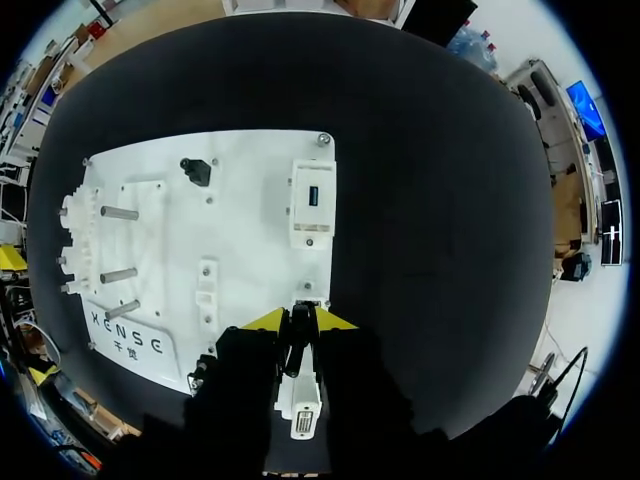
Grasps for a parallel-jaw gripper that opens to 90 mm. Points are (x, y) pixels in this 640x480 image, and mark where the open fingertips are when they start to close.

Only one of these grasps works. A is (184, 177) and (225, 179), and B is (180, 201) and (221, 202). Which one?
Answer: A

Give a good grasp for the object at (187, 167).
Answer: [[186, 177], [223, 177]]

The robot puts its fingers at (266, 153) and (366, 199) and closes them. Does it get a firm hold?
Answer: Yes

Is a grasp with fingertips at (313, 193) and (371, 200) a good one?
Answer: No

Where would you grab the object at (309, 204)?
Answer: [[275, 199], [346, 202]]

